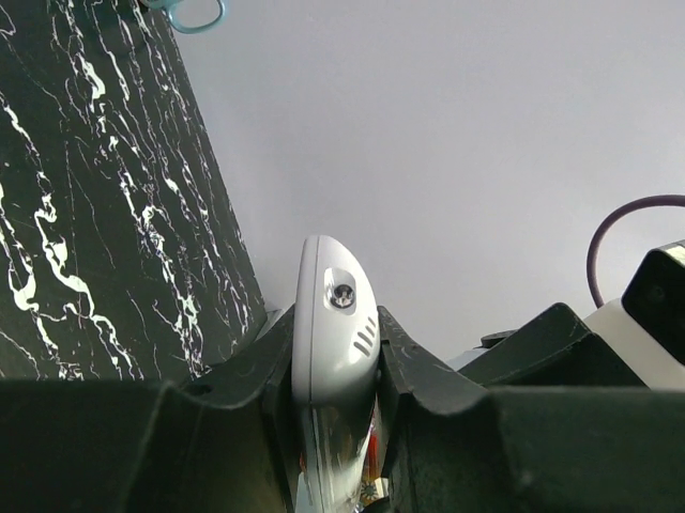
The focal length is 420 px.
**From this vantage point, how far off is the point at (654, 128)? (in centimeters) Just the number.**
69

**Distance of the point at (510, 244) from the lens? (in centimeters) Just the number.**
76

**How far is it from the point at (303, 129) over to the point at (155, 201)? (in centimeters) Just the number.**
34

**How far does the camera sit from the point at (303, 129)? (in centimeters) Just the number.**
73

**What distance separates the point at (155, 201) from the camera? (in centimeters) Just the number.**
47

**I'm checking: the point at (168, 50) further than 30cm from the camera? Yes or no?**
Yes.

